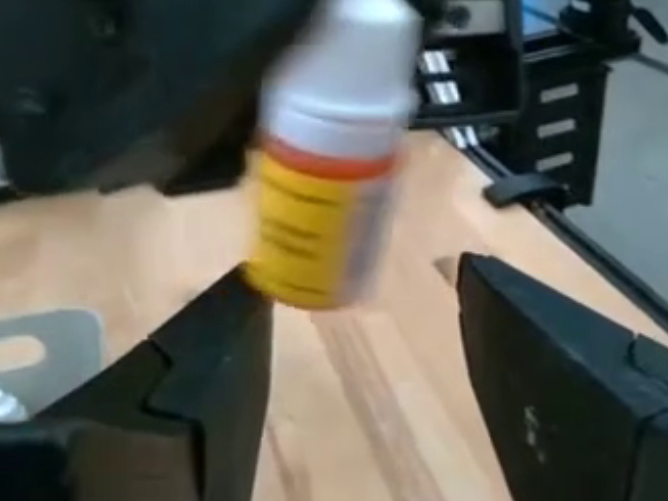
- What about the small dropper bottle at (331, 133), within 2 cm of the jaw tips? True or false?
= False
